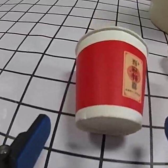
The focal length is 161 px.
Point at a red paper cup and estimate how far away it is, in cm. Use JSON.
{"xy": [110, 81], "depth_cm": 11.4}
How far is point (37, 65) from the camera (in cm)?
18.3
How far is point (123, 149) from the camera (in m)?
0.130
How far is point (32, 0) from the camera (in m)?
0.315
